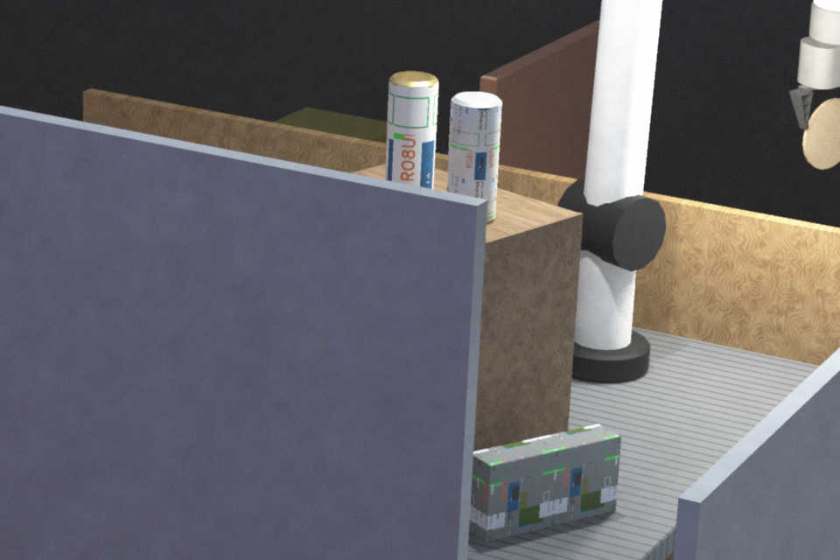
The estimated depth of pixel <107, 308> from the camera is 2.36 meters.
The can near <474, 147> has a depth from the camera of 2.78 meters.
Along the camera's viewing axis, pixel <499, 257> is 2.78 meters out.
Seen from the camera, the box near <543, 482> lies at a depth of 2.77 meters.
